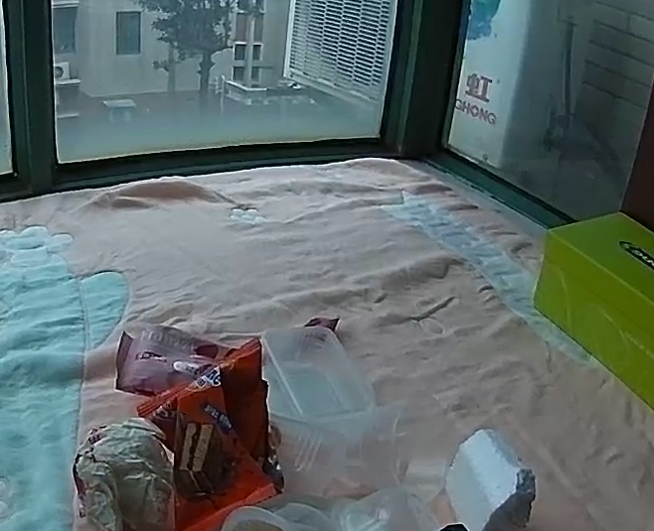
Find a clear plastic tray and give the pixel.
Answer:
[320, 395]

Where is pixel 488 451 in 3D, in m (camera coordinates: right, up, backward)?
(0.098, -0.102, -0.337)

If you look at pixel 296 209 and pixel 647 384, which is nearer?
pixel 647 384

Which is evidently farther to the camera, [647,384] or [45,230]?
[45,230]

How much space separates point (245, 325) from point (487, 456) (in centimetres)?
24.6

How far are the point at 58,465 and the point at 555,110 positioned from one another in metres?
1.196

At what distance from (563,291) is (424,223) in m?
0.241

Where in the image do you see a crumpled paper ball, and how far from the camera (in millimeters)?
(122, 487), 290 millimeters

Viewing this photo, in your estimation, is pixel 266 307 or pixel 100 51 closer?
pixel 266 307

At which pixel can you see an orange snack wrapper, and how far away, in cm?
(211, 444), 30.4 cm

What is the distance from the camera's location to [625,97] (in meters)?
1.277

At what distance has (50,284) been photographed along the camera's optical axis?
52.6cm

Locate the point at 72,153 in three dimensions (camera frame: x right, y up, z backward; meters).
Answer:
(-0.330, 0.158, -0.758)

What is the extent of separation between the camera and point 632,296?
1.682 ft

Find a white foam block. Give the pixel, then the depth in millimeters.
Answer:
[489, 494], 310 millimeters

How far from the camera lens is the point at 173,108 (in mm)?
825

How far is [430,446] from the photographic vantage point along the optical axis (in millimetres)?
413

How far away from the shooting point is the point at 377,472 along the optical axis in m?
0.381

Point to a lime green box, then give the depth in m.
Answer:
[645,312], 0.500 m

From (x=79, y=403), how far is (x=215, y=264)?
0.238m

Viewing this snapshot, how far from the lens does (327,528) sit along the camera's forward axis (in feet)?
0.909

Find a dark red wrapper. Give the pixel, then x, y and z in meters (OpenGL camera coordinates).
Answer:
[162,355], at (-0.114, -0.063, -0.414)

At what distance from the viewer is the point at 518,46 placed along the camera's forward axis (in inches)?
44.59
